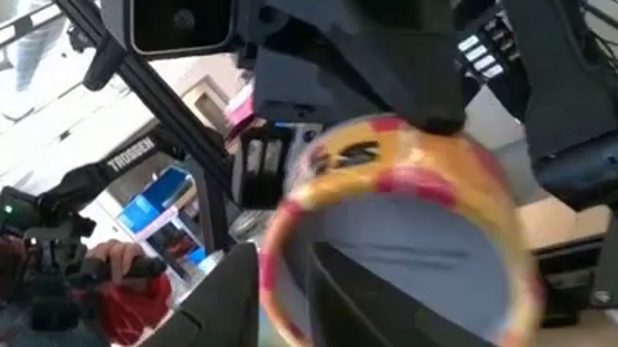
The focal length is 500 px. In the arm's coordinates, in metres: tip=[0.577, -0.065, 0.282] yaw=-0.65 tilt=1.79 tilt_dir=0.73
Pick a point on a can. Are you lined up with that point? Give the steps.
Can: at (405, 223)
Spot straight below the gripper: (291, 266)
Offset right in the picture ≈ 0.026 m
Offset up in the picture ≈ 0.004 m
Picture right, in the arm's axes = (cos(yaw), sin(yaw)) = (cos(-0.65), sin(-0.65)) = (0.796, -0.605)
Picture up, in the arm's axes = (-sin(yaw), cos(yaw)) = (0.605, 0.796)
Move = offset right × picture right + offset up × picture up = 0.026 × (0.796, -0.605) + 0.004 × (0.605, 0.796) = (0.023, -0.013) m
Goal = tip + move = (0.577, -0.065) + (0.023, -0.013) = (0.600, -0.078) m
Distance to move = √(0.023² + (-0.013)²) = 0.026 m
Lined up (within 0.02 m)? 0.026 ≥ 0.02, so no
